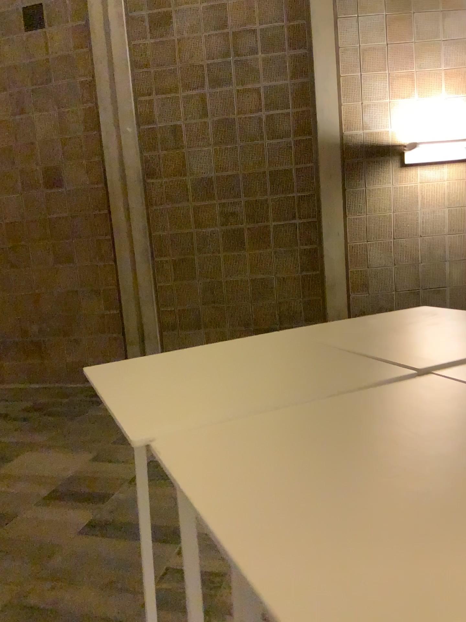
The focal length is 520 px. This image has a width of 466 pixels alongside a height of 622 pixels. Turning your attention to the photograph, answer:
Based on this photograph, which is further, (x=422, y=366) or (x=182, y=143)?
(x=182, y=143)

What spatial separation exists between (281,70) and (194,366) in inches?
167

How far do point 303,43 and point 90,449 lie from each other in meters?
3.94

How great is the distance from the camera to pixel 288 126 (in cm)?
483

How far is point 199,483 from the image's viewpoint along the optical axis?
0.67 meters

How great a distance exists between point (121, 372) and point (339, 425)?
0.64m

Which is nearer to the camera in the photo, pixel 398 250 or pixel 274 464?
pixel 274 464

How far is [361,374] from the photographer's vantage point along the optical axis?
108 centimetres

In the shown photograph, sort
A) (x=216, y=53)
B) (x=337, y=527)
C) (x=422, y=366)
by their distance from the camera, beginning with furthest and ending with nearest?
1. (x=216, y=53)
2. (x=422, y=366)
3. (x=337, y=527)

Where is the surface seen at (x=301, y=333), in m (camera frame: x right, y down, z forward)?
(0.20, 0.08, 1.52)

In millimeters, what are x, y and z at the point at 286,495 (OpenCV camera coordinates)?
(66, 231, 623)

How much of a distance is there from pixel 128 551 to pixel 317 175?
3615 millimetres

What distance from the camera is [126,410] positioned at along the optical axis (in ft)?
3.21

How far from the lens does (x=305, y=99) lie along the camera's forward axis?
4773 millimetres

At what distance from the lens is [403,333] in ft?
4.67

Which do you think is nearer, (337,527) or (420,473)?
(337,527)

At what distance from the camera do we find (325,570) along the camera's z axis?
482 millimetres

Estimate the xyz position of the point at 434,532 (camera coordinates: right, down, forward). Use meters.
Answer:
(0.21, 0.23, 0.53)

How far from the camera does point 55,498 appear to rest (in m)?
3.11

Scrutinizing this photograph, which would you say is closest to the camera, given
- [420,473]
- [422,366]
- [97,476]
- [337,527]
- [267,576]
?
[267,576]

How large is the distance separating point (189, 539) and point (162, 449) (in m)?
0.48

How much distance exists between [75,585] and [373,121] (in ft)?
14.6

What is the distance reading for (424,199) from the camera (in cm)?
493
